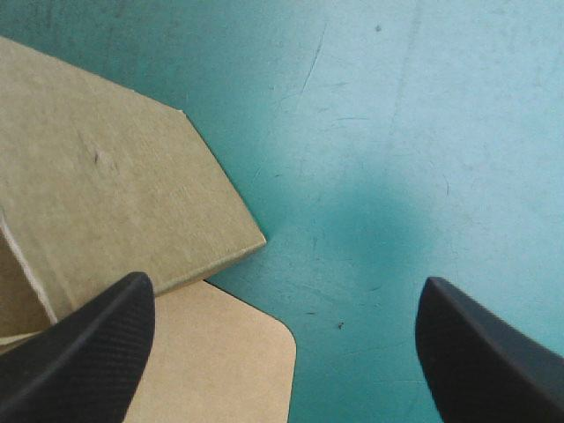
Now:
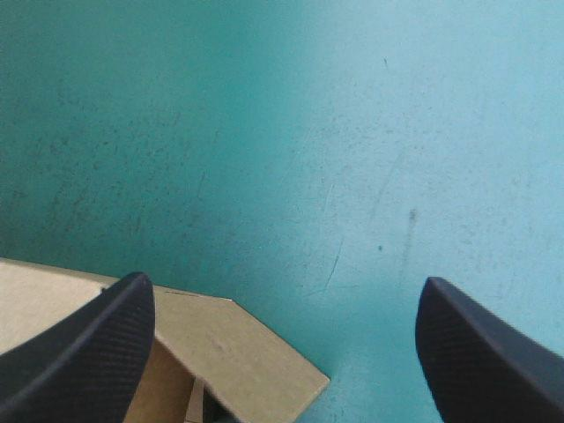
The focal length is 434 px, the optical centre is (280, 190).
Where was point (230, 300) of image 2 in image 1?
[179, 110]
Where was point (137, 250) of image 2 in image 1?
[52, 53]
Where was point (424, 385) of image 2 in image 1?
[428, 201]
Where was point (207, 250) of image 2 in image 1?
[144, 48]
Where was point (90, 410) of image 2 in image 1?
on the gripper
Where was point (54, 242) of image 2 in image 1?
out of view
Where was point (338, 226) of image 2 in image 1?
[323, 1]
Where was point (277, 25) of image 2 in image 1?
out of view
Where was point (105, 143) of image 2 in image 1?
out of view
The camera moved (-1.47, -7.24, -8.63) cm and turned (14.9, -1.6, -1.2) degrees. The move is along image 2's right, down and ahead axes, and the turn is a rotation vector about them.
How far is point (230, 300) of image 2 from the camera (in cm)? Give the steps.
In image 1: (179, 110)
Lens distortion: small
With the camera's turn undone = (179, 110) rotated by (-14.9, 1.6, 1.2) degrees = (194, 222)
Disparity in y = 222 - 300 = -78 px
Pixels from centre = 222 - 190 = 32 px
Depth = (focal length * move down - pixels from centre * move ahead) / disparity = (434 * (-7.24) - 32 * (-8.63)) / (-78) = (-3142.16 - (-276.16)) / (-78) = -2866 / (-78) = 36.7 cm
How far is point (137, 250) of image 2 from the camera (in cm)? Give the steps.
In image 1: (52, 53)
Lens distortion: small
With the camera's turn undone = (52, 53) rotated by (-14.9, 1.6, 1.2) degrees = (79, 167)
Disparity in y = 167 - 250 = -83 px
Pixels from centre = 167 - 190 = -23 px
Depth = (focal length * move down - pixels from centre * move ahead) / disparity = (434 * (-7.24) - (-23) * (-8.63)) / (-83) = (-3142.16 - 198.49) / (-83) = -3340.65 / (-83) = 40.2 cm
